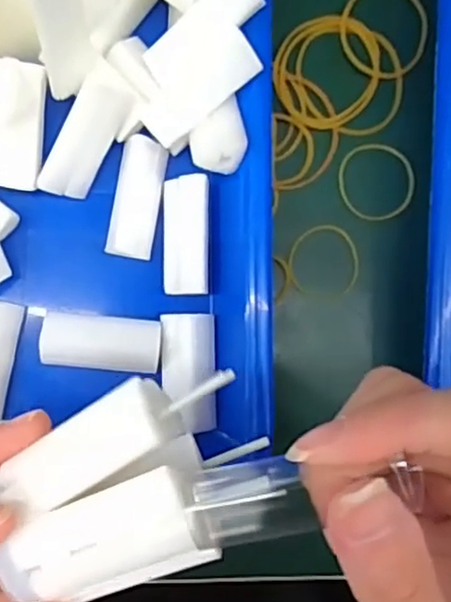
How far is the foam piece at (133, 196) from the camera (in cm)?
25.4
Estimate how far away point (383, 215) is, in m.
0.273
